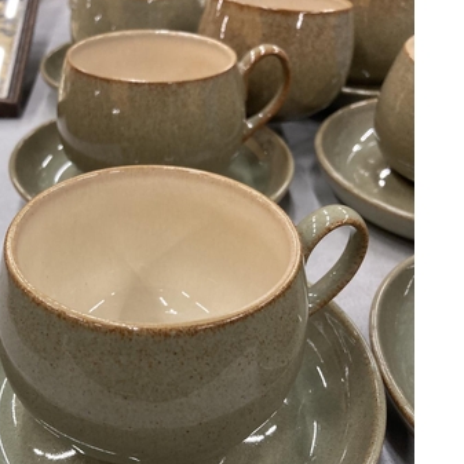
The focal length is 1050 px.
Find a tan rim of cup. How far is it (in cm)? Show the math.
Location: (148, 325)
Endpoints: (4, 259), (302, 259)
Span in pixels = 302 - 4 = 298 px
Actual span ~ 8.8 cm
Distance from the camera = focal length * actual span / span in pixels = 1050 * 8.8 / 298 = 31.0 cm
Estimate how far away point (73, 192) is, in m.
0.376
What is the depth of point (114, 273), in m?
0.419
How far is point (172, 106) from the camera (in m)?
0.435
